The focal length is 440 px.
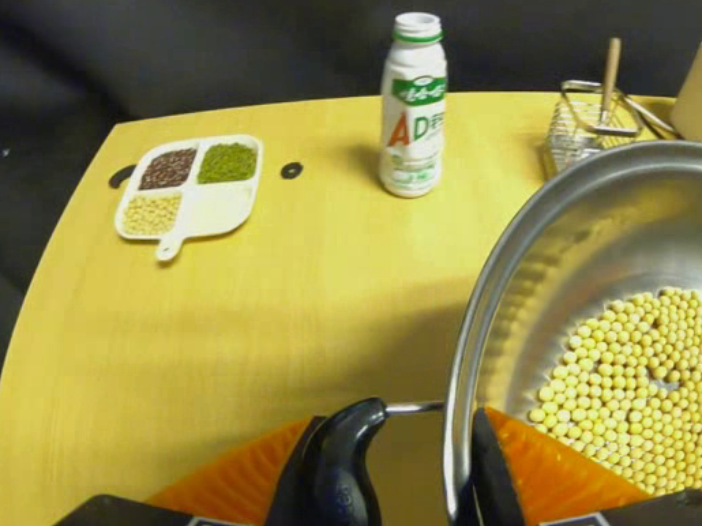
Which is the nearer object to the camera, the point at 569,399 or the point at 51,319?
the point at 569,399

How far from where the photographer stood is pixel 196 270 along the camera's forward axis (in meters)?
0.396

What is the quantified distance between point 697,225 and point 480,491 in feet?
0.654

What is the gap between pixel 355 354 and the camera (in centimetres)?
33.4

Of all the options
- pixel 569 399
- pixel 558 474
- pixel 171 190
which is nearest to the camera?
pixel 558 474

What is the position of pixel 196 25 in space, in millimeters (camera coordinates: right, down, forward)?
(-221, -359, 487)

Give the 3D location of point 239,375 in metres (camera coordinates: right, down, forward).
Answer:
(-0.089, 0.101, 0.327)

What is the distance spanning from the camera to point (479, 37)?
558 mm

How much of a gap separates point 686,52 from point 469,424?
2.979 feet

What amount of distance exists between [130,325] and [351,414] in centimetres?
30.8

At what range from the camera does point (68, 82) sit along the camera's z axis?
1.630 ft

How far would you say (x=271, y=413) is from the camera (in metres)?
0.306

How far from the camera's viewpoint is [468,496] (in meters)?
0.096

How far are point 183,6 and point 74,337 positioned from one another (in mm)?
477

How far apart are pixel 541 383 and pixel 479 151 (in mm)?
376

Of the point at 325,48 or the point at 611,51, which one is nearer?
the point at 611,51

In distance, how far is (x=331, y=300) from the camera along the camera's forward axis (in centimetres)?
36.8

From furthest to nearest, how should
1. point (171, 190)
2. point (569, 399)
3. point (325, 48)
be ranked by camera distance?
point (325, 48), point (171, 190), point (569, 399)

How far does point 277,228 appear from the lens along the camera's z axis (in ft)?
1.393

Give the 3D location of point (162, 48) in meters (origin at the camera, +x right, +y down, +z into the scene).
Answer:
(-0.273, -0.329, 0.501)

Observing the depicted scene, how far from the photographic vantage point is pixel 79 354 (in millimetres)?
338

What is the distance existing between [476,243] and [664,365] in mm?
239

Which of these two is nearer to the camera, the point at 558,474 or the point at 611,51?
the point at 558,474
